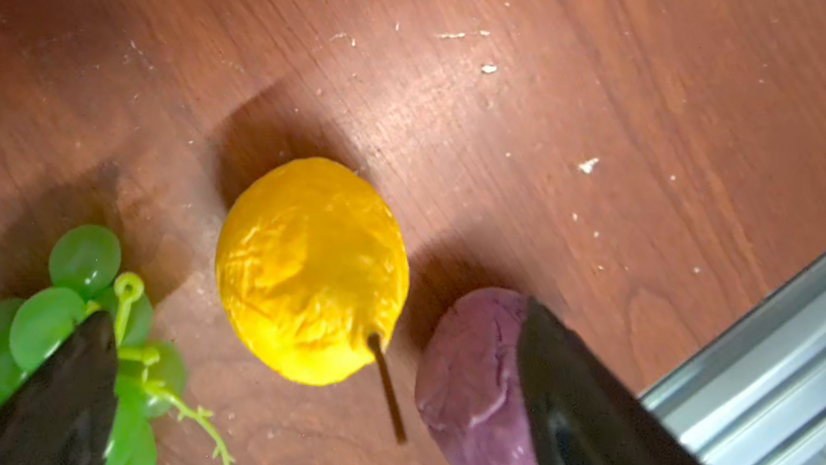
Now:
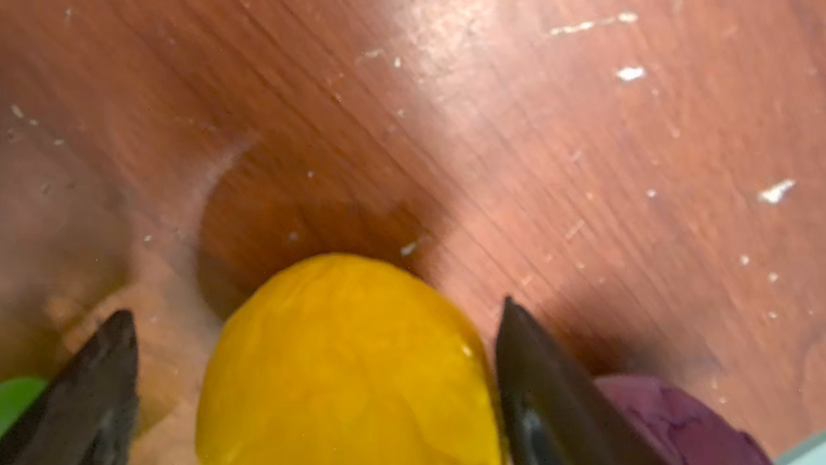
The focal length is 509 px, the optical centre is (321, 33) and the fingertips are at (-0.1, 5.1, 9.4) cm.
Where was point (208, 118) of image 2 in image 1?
[241, 63]
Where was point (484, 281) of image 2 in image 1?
[402, 206]
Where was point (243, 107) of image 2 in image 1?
[262, 59]
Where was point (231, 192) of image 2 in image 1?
[248, 116]
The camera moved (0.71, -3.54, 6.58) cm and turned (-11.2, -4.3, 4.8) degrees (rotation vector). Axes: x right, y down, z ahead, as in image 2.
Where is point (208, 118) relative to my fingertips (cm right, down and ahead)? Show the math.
Match in image 1: (241, 63)
Lens distortion: small
Corrected for the turn = (241, 63) rotated by (11.2, 4.3, -4.8) degrees = (278, -32)
Shift in y = -32 − 118 = -150 px
Pixels from centre = -32 − 33 = -65 px
Depth = (focal length × move down − pixels from centre × move ahead) ÷ shift = (509 × (-3.54) − (-65) × 6.58) ÷ (-150) = (-1801.86 − (-427.7)) ÷ (-150) = -1374.16 ÷ (-150) = 9.2 cm
Right of the camera = (x − centre x) × depth ÷ focal length = (208 − 321) × 9.2 ÷ 509 = -2.0 cm
Down from the camera = (y − centre y) × depth ÷ focal length = (118 − 33) × 9.2 ÷ 509 = 1.5 cm
From the fingertips = (right, down, depth) − fingertips = (-2.0, 1.5, 9.2) − (-0.1, 5.1, 9.4) = (-1.9, -3.6, -0.2) cm
Would closing now pinch that exact spot? no
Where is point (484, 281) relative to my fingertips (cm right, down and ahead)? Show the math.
Match in image 1: (402, 206)
Lens distortion: small
Corrected for the turn = (402, 206) rotated by (11.2, 4.3, -4.8) degrees = (447, 94)
Shift in y = 94 − 281 = -187 px
Pixels from centre = 94 − 33 = 61 px
Depth = (focal length × move down − pixels from centre × move ahead) ÷ shift = (509 × (-3.54) − 61 × 6.58) ÷ (-187) = (-1801.86 − 401.38) ÷ (-187) = -2203.24 ÷ (-187) = 11.8 cm
Right of the camera ≈ 3.8 cm
Down from the camera ≈ 5.4 cm
From the fingertips = (right, down, depth) − fingertips = (3.8, 5.4, 11.8) − (-0.1, 5.1, 9.4) = (3.9, 0.3, 2.4) cm
Would closing now pinch that exact spot? no
